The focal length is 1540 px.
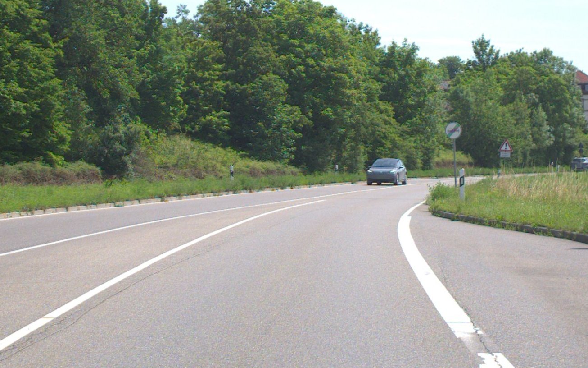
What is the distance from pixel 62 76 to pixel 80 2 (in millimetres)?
4751

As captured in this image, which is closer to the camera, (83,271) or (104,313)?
(104,313)

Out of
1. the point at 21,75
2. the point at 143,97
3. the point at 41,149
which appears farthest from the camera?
the point at 143,97

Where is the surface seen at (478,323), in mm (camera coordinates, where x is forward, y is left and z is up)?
(14424, -1722, -1287)

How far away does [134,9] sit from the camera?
6943 centimetres

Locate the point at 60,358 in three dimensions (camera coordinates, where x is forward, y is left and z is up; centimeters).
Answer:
(1183, 179, -133)

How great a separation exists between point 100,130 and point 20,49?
419 inches

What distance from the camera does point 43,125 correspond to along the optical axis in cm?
6299

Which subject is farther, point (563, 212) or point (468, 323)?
point (563, 212)

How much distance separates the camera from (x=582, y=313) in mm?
15296

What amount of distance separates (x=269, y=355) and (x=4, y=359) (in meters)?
2.03

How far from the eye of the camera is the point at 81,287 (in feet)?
59.6

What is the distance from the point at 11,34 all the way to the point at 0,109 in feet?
11.8

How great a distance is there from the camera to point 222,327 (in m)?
13.9

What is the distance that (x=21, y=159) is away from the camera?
6254 centimetres

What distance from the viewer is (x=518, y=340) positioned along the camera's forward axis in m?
13.1

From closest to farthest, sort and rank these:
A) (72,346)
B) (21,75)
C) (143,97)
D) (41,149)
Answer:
(72,346), (21,75), (41,149), (143,97)

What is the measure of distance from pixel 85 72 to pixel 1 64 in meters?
7.64

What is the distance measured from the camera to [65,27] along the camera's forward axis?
6556cm

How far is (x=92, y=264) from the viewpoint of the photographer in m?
21.6

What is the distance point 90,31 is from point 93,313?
51.4 metres

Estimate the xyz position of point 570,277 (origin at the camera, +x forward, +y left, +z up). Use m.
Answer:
(20.08, -3.59, -1.20)

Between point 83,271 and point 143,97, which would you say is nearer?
point 83,271
